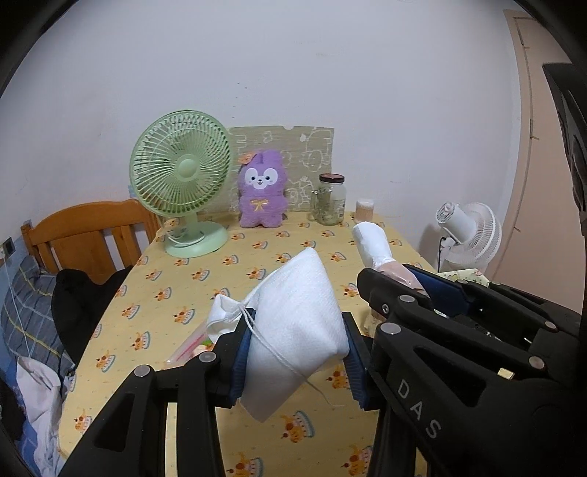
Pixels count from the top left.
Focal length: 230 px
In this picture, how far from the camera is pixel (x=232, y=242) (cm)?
55.2 centimetres
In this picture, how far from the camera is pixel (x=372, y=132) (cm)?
62.8 centimetres
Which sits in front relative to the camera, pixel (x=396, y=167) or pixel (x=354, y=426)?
pixel (x=354, y=426)
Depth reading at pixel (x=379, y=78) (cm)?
52.5 centimetres
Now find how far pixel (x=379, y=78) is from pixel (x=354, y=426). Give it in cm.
86.2 centimetres
